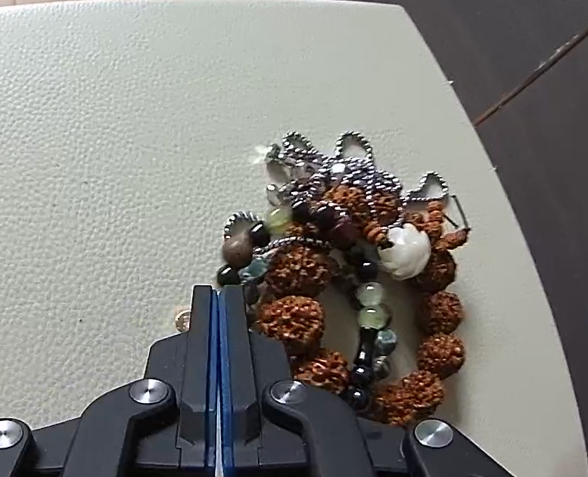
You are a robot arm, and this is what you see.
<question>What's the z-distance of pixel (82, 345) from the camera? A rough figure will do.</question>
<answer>13 centimetres.</answer>
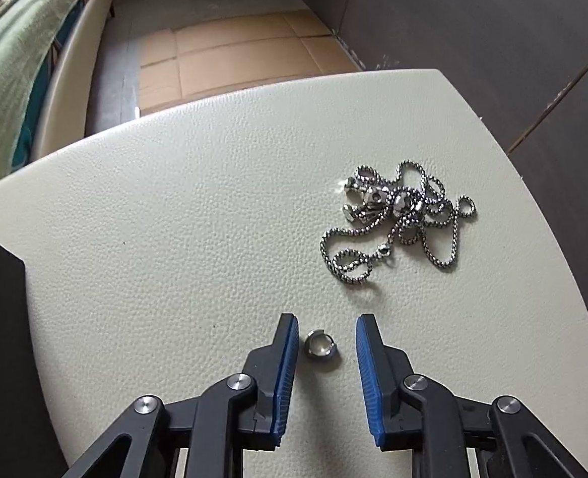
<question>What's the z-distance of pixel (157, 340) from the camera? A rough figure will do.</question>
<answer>12 centimetres.</answer>
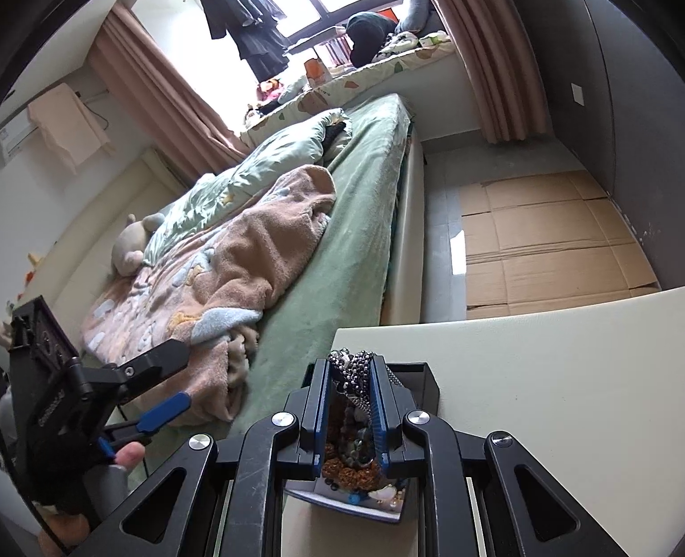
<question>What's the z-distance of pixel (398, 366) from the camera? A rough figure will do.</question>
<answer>19 centimetres.</answer>
